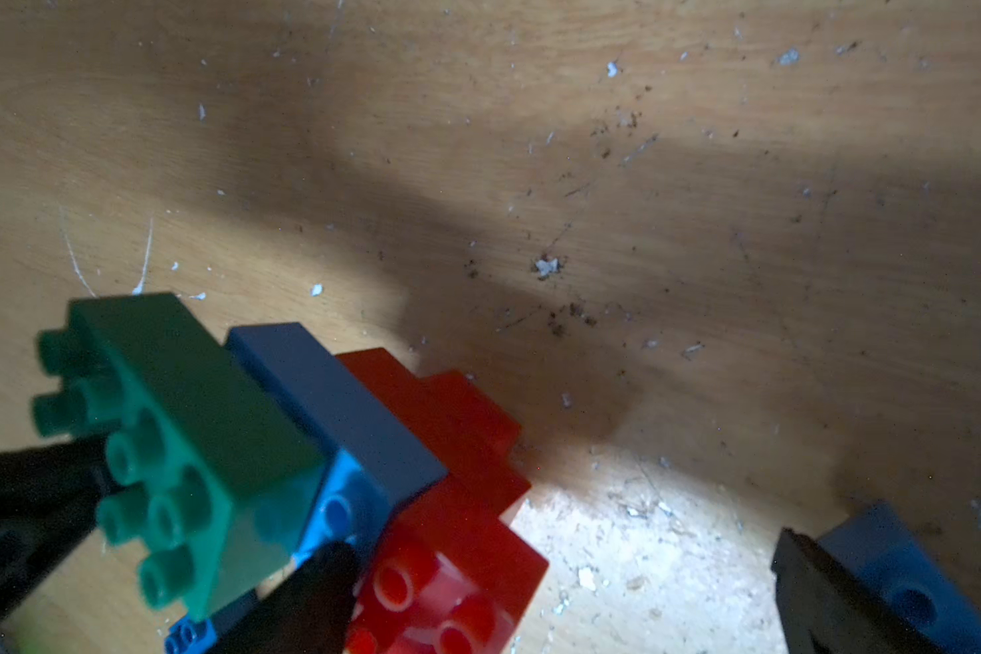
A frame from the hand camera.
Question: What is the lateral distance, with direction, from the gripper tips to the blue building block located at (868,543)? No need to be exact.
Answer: 6 centimeters right.

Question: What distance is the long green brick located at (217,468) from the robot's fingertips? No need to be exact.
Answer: 7 centimeters.

